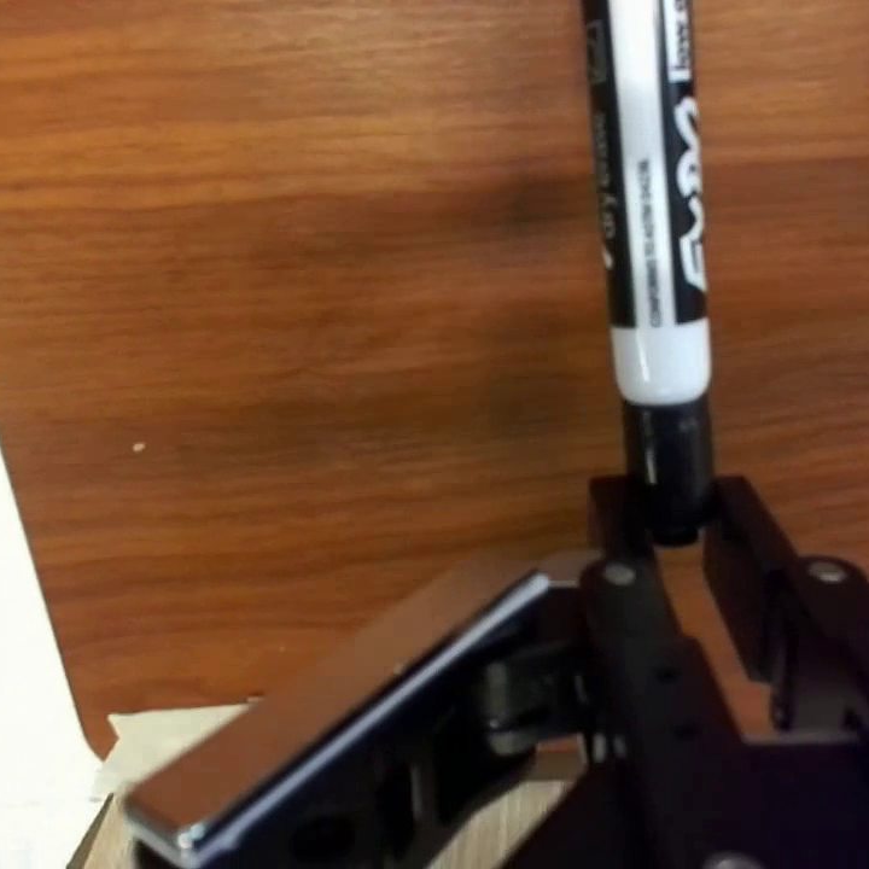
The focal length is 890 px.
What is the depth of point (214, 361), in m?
0.20
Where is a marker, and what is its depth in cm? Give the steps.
Location: (665, 285)
Opposite edges: (606, 273), (704, 266)
Apparent span = √((704 - 606)² + (273 - 266)²) = 98 px
Physical span ≈ 1.6 cm
Distance from the camera = focal length × physical span / apparent span = 890 × 1.6 / 98 = 14.5 cm
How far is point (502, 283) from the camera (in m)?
0.19
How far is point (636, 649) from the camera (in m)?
0.10
